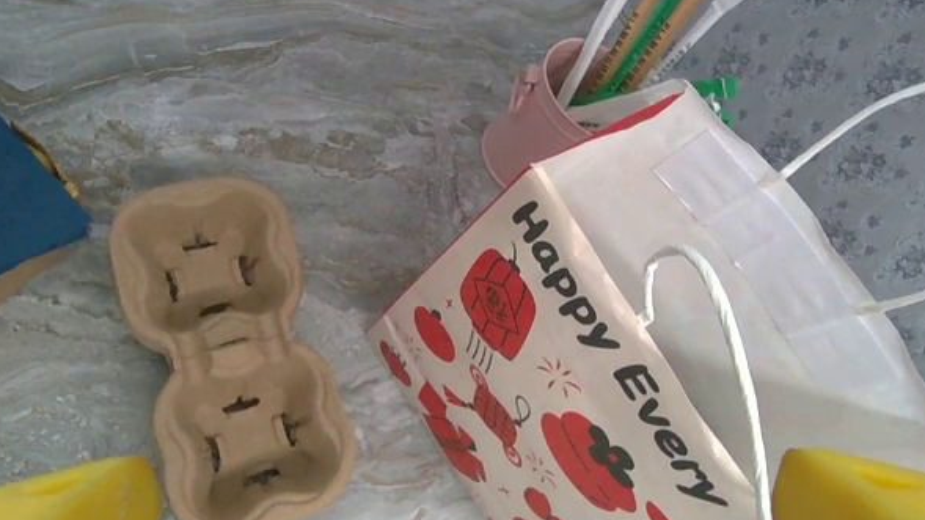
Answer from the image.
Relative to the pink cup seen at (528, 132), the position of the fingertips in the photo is lower.
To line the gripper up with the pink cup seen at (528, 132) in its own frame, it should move 0.055 m right and 0.054 m down.
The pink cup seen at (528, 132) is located 0.436 m from the end effector's fingertips.
